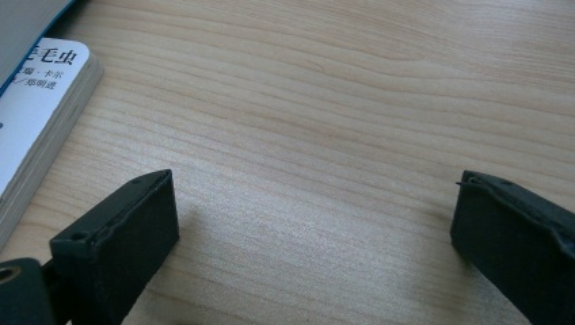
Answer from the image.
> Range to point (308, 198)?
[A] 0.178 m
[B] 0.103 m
B
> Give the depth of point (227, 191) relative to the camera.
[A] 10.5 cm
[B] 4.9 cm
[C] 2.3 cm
A
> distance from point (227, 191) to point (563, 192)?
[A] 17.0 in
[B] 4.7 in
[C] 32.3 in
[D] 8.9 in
B
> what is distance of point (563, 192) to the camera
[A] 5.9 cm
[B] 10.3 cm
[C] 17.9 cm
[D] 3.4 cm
B
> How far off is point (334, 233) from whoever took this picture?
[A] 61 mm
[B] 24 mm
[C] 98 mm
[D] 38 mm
C
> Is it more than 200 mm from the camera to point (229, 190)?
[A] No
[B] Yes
A
